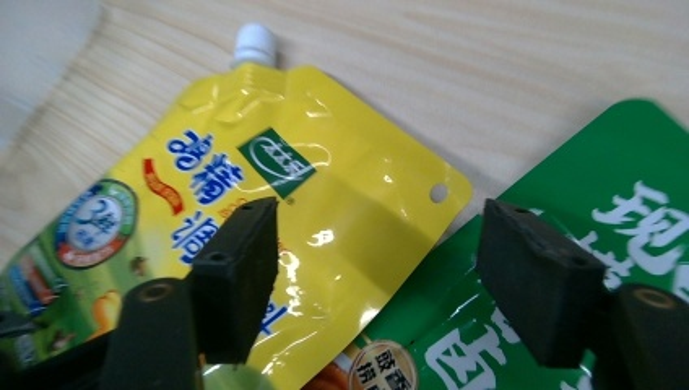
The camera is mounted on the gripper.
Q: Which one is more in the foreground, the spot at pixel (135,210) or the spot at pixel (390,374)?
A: The nearer one is the spot at pixel (390,374).
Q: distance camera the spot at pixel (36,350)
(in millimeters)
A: It's 146 mm away.
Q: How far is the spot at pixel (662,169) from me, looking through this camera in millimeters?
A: 121 mm.
